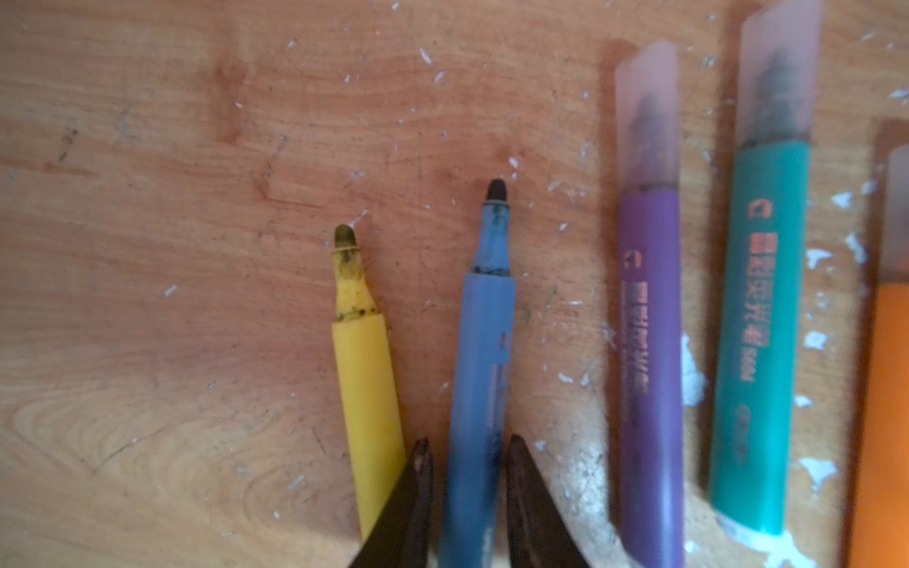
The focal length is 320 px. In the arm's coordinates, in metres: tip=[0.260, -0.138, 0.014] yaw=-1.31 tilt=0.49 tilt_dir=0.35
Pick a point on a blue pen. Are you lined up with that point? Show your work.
Blue pen: pixel (487, 302)
Where the gripper would land: (459, 458)
Offset right in the image: about 0.008 m
Offset up in the image: about 0.043 m
Image right, in the arm's axes = (cos(yaw), sin(yaw)) = (cos(-1.31), sin(-1.31)) = (0.258, -0.966)
Image up, in the arm's axes = (-sin(yaw), cos(yaw)) = (0.966, 0.258)
Move = offset right * image right + offset up * image up = 0.008 * (0.258, -0.966) + 0.043 * (0.966, 0.258) = (0.044, 0.003) m
Target = tip + move = (0.260, -0.138) + (0.044, 0.003) = (0.304, -0.135) m
Length of the move = sqrt(0.044^2 + 0.003^2) = 0.044 m
Lined up (within 0.02 m)? 0.044 >= 0.02, so no
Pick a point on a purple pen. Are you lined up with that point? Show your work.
Purple pen: pixel (648, 74)
Where the gripper would land: (459, 458)
Offset right in the image: about 0.053 m
Offset up in the image: about 0.101 m
Image right, in the arm's axes = (cos(yaw), sin(yaw)) = (cos(-1.31), sin(-1.31)) = (0.258, -0.966)
Image up, in the arm's axes = (-sin(yaw), cos(yaw)) = (0.966, 0.258)
Move = offset right * image right + offset up * image up = 0.053 * (0.258, -0.966) + 0.101 * (0.966, 0.258) = (0.111, -0.025) m
Target = tip + move = (0.260, -0.138) + (0.111, -0.025) = (0.371, -0.163) m
Length of the move = sqrt(0.111^2 + (-0.025)^2) = 0.114 m
Lined up (within 0.02 m)? 0.114 >= 0.02, so no
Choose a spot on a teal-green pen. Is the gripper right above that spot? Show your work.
Teal-green pen: pixel (781, 34)
Where the gripper would land: (459, 458)
Offset right in the image: about 0.087 m
Offset up in the image: about 0.110 m
Image right, in the arm's axes = (cos(yaw), sin(yaw)) = (cos(-1.31), sin(-1.31)) = (0.258, -0.966)
Image up, in the arm's axes = (-sin(yaw), cos(yaw)) = (0.966, 0.258)
Move = offset right * image right + offset up * image up = 0.087 * (0.258, -0.966) + 0.110 * (0.966, 0.258) = (0.129, -0.056) m
Target = tip + move = (0.260, -0.138) + (0.129, -0.056) = (0.389, -0.194) m
Length of the move = sqrt(0.129^2 + (-0.056)^2) = 0.141 m
Lined up (within 0.02 m)? 0.141 >= 0.02, so no
